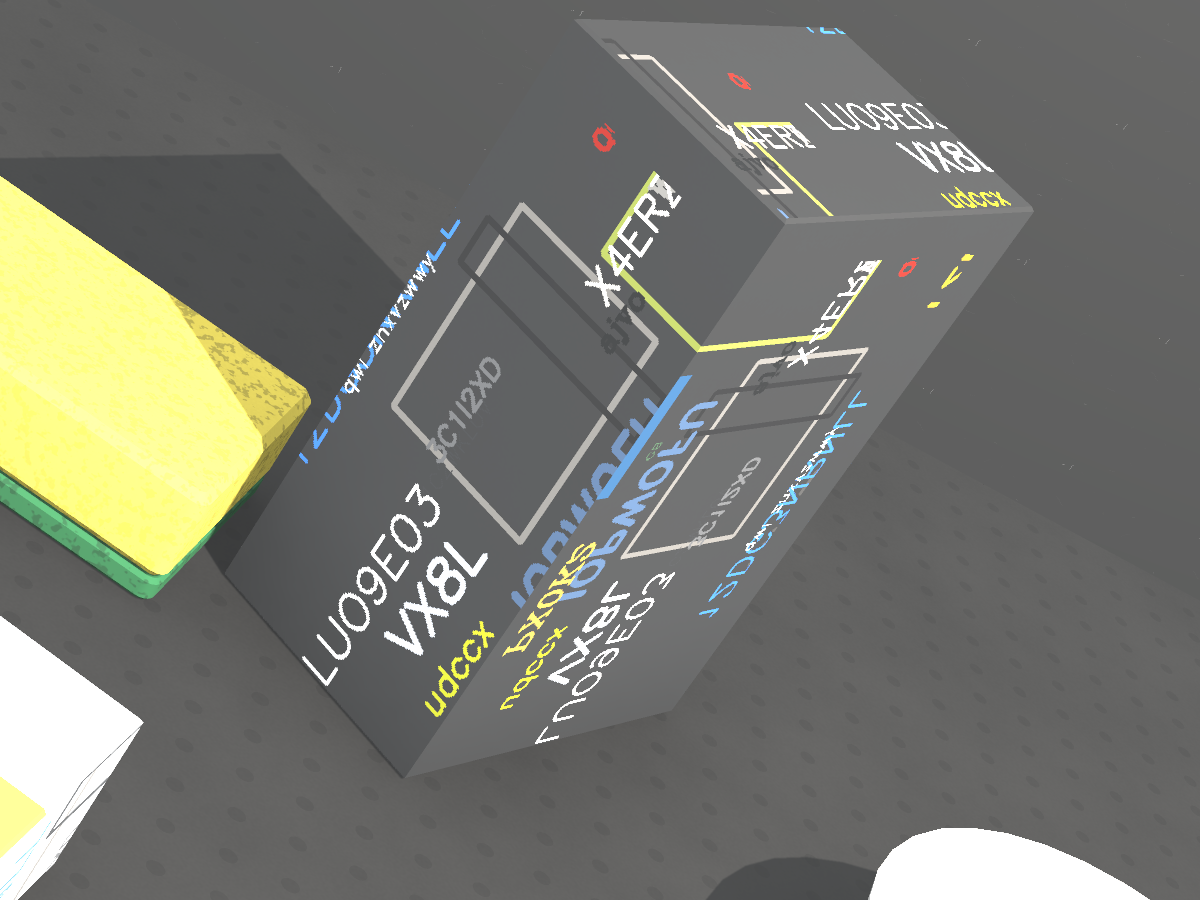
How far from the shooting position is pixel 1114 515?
47.66 inches

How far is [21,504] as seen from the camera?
0.715m

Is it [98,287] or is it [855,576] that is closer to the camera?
[98,287]

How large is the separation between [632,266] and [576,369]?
2.5 cm

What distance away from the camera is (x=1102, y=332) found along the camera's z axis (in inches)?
46.26

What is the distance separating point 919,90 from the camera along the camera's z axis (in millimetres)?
1132

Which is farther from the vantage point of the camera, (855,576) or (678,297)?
(855,576)

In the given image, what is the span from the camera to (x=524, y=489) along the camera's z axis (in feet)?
2.268

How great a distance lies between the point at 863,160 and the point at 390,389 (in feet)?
0.356

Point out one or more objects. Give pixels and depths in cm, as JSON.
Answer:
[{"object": "box", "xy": [620, 384], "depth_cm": 67.5}]

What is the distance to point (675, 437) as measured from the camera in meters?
0.686

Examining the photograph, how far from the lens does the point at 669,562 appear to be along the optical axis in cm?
73.1

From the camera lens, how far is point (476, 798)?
2.381 feet

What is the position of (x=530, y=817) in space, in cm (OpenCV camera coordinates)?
(-1.5, 7.9, 73.1)

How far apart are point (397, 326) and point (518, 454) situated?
1.57 inches

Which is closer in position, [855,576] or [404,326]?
[404,326]

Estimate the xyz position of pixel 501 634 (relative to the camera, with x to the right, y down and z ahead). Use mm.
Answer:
(-20, 38, 698)

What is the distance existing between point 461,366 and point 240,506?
0.290ft
